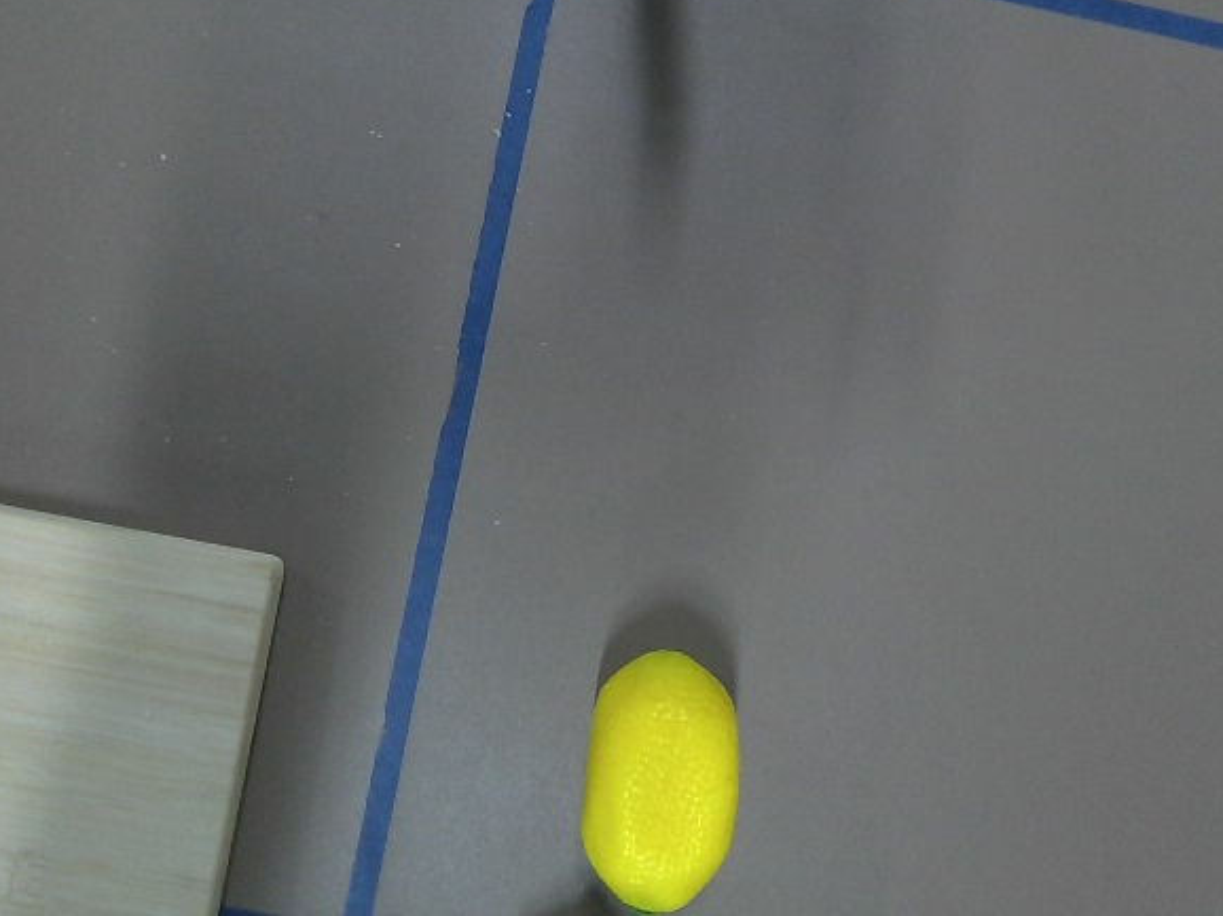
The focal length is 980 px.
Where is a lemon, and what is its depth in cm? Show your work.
Position in the image: (659, 804)
Endpoints: (586, 774), (738, 789)
Span in the image = √((738 - 586)² + (789 - 774)²) = 153 px
Real span ≈ 5.1 cm
Depth = focal length × real span / span in the image = 980 × 5.1 / 153 = 32.7 cm
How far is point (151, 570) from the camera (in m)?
0.343
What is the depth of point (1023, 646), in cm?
36.9
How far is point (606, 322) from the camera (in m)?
0.366
